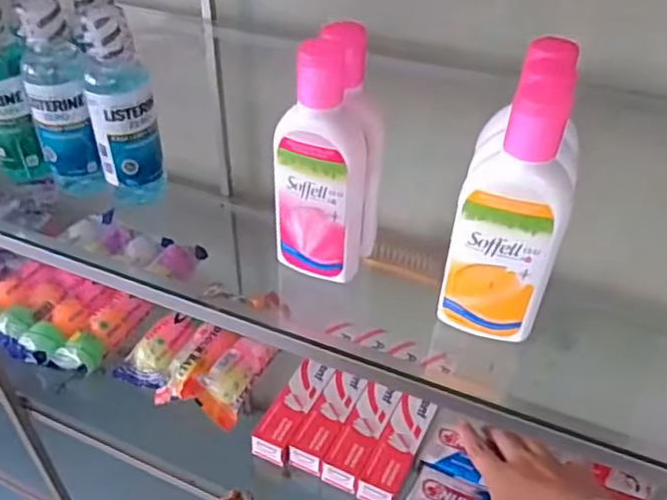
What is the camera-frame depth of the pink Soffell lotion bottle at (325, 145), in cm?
34.1
